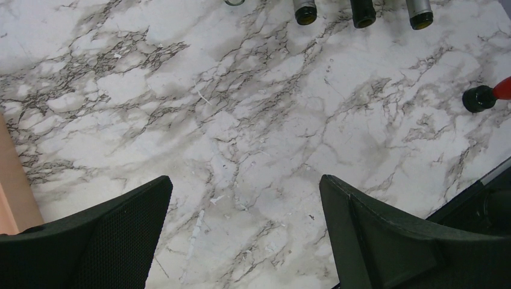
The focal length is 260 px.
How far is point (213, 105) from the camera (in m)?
0.35
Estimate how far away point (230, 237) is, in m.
0.33
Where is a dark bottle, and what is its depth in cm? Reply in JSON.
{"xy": [367, 20], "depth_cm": 36.0}
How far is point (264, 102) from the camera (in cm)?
36.0
